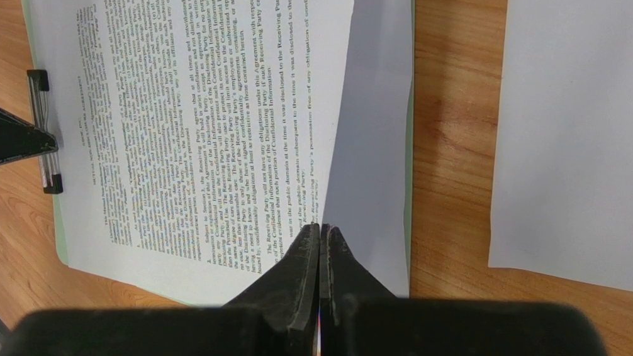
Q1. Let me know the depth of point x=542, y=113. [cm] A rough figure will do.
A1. 14 cm

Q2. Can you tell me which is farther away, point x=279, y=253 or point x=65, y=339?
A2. point x=279, y=253

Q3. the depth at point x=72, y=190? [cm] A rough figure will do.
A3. 32 cm

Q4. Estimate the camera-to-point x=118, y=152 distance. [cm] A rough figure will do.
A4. 28 cm

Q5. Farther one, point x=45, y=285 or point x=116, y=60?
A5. point x=45, y=285

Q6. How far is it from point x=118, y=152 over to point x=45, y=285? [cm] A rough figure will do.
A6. 20 cm

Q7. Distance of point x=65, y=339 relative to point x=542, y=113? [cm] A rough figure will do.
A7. 15 cm

